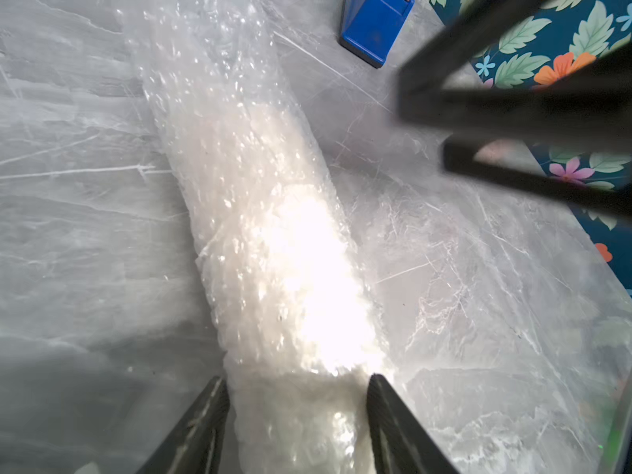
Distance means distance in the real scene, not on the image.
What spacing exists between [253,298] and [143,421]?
0.241 ft

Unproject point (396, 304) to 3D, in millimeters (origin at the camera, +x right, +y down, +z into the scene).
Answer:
(58, 46, 197)

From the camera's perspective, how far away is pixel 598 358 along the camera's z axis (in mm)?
301

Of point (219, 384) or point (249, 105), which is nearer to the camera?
point (219, 384)

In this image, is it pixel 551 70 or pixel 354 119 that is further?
pixel 551 70

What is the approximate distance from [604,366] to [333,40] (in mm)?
443

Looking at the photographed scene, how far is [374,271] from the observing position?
19.8 centimetres

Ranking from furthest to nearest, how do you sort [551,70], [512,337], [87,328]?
[551,70] > [512,337] > [87,328]

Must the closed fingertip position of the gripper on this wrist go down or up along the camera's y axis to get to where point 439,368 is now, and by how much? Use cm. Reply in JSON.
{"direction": "down", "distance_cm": 3.7}

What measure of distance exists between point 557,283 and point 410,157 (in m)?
0.232

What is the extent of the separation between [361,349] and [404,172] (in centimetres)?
20.2

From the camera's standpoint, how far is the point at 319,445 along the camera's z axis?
83mm

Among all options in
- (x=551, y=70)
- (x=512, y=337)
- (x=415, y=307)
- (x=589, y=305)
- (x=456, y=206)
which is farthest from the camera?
(x=551, y=70)

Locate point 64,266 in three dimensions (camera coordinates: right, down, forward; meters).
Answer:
(-0.115, 0.012, 0.115)

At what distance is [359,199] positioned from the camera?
22.0 cm

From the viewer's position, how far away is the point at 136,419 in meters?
0.107

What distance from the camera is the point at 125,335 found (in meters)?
0.116

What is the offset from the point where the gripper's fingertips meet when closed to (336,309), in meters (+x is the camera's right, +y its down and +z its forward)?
(0.012, -0.025, 0.008)

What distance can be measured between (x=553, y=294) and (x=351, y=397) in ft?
1.098

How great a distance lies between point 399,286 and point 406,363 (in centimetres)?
5.0

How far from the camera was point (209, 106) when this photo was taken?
0.111 meters

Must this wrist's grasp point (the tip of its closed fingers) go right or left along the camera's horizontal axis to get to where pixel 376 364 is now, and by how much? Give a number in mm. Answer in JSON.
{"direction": "right", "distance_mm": 28}

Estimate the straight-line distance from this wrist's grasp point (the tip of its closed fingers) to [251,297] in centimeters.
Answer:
3.6

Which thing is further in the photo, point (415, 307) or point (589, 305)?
point (589, 305)

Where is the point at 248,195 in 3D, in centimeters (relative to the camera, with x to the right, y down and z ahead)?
(-2.7, -1.5, 10.4)

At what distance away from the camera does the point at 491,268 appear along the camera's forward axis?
27.2cm

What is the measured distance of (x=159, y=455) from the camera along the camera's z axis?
0.194 ft
